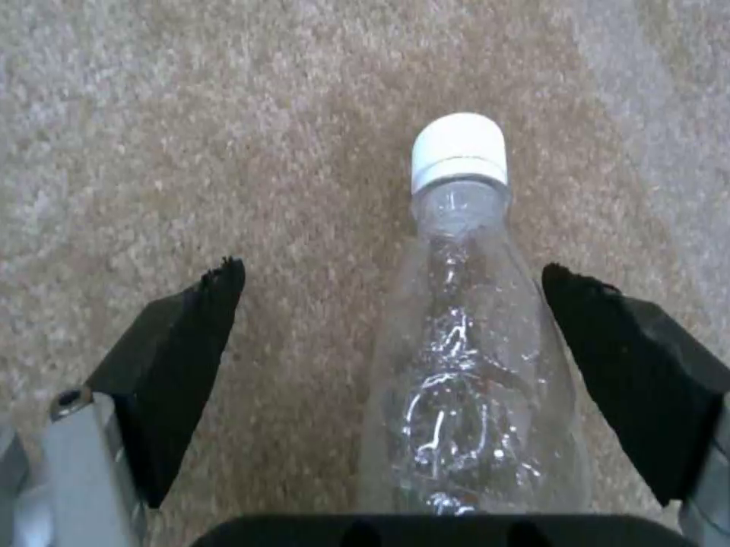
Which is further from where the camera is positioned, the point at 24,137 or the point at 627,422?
the point at 24,137

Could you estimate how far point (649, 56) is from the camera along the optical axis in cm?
20.2

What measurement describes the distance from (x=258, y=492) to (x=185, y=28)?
128 millimetres

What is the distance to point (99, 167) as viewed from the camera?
12.3 cm

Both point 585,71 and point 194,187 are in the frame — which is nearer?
point 194,187

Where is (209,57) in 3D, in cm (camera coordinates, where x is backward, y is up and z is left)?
(-14.0, 6.2, 5.9)

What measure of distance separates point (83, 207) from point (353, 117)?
9.7 cm

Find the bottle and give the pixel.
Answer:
(464, 365)

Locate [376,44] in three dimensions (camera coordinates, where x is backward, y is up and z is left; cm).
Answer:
(-16.0, 7.5, -0.5)

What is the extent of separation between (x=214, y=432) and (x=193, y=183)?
0.064 meters

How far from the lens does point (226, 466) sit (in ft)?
0.371

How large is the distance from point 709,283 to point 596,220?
0.211 feet

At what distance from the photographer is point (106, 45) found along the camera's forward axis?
132 millimetres

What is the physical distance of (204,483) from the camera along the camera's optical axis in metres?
0.111

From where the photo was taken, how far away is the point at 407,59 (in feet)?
0.533

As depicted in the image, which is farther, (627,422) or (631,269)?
(631,269)

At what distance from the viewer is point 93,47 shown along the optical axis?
0.131m

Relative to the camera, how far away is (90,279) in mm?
115
